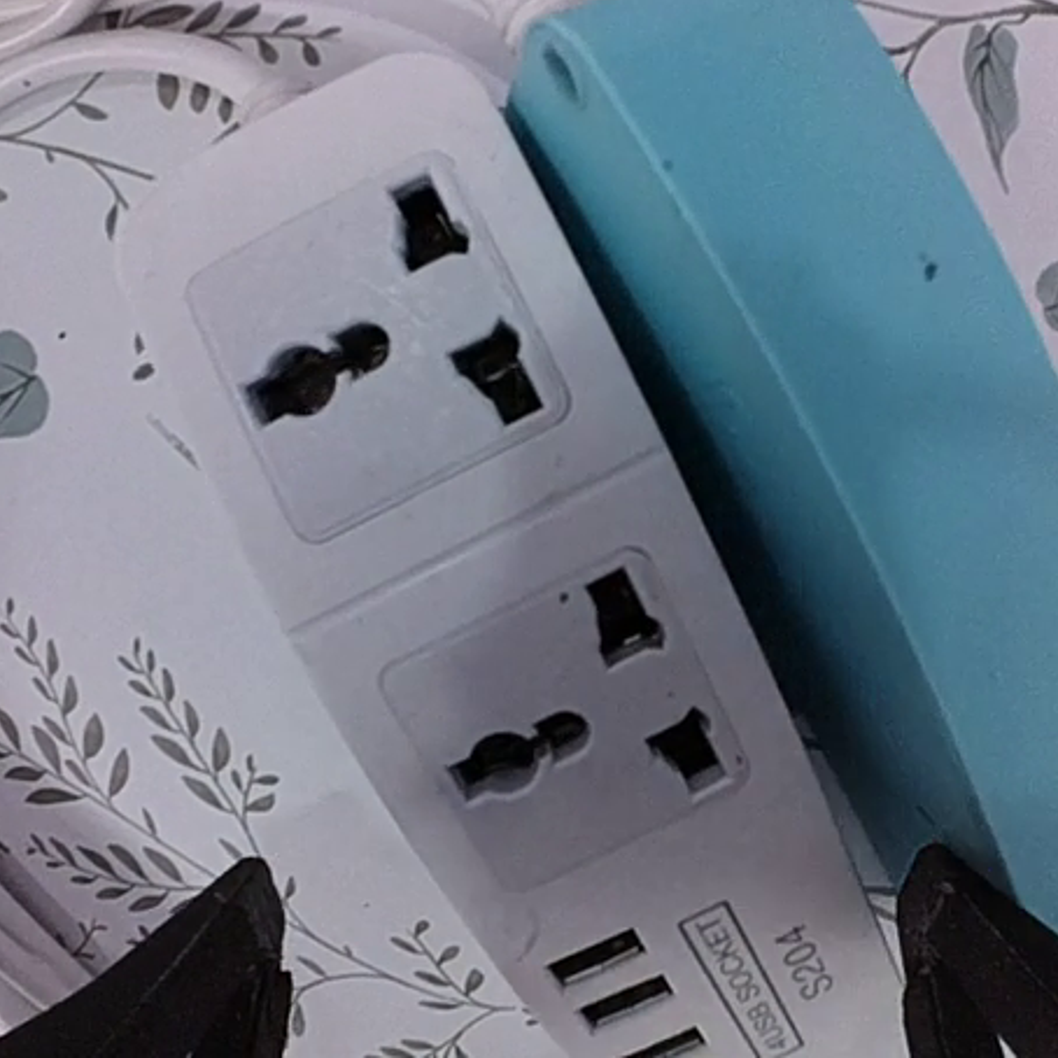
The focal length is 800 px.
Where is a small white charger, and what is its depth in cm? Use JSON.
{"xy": [441, 464], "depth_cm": 8.5}
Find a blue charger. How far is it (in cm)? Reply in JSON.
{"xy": [788, 248], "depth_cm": 6.8}
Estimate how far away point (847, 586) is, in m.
0.079
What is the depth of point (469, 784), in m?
0.090
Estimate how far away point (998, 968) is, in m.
0.066
